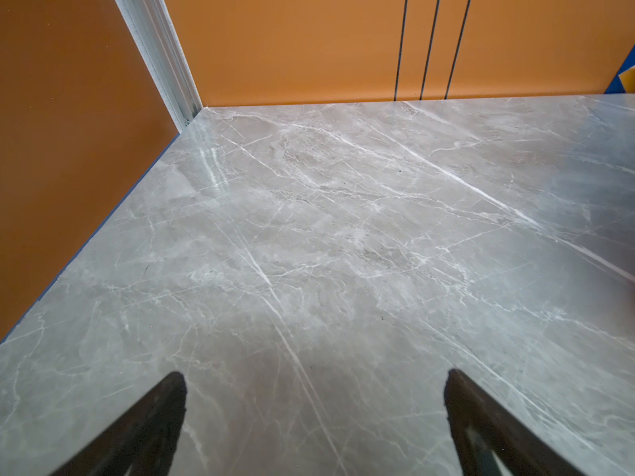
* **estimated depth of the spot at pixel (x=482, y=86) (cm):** 37.7
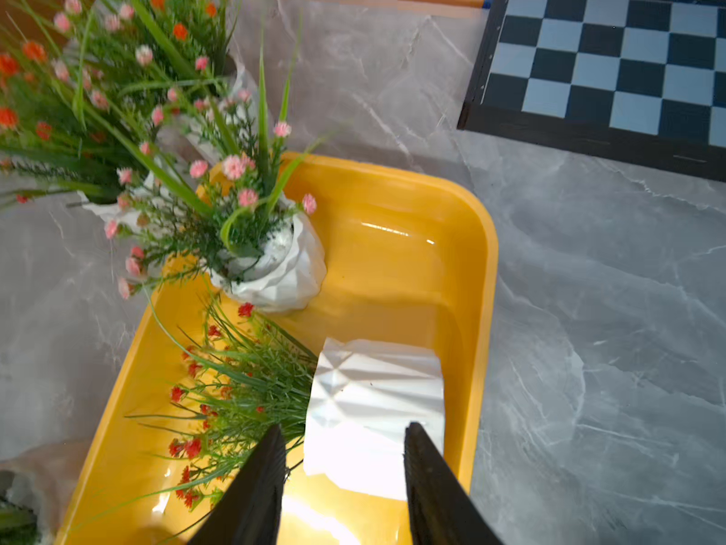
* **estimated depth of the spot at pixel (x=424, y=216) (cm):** 27.0
